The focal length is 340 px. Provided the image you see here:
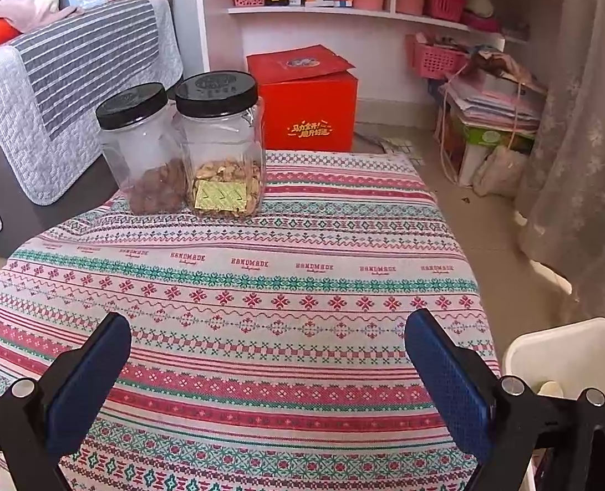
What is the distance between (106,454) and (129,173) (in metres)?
0.317

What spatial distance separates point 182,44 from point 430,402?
3.990ft

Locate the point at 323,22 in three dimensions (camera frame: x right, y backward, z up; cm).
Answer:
(8.7, -97.3, 74.5)

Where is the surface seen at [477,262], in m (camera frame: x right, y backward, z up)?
(0.417, -0.736, -0.047)

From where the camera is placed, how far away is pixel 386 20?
949 millimetres

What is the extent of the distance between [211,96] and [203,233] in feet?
0.538

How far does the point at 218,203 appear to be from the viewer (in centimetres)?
41.5

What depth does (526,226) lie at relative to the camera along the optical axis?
0.708m

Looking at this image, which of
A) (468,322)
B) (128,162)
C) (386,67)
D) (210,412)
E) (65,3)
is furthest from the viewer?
(386,67)

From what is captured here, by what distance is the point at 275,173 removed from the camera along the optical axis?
0.491 meters

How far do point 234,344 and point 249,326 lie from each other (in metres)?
0.024

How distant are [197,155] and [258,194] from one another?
0.100 meters

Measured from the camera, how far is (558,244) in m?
0.627

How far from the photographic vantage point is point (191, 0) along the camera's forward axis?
0.878 m

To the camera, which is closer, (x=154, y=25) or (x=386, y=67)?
(x=154, y=25)

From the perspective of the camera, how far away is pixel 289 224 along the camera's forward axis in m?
0.417

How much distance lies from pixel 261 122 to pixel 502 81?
721mm

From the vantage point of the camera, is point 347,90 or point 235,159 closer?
point 235,159

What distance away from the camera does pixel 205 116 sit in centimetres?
31.5

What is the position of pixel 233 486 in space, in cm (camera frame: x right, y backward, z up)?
(-4.7, -21.1, -18.7)

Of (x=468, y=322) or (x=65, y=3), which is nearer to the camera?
(x=468, y=322)

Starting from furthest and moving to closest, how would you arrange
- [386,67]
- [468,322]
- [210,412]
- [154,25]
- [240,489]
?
[386,67] → [154,25] → [468,322] → [210,412] → [240,489]

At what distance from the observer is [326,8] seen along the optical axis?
807 mm
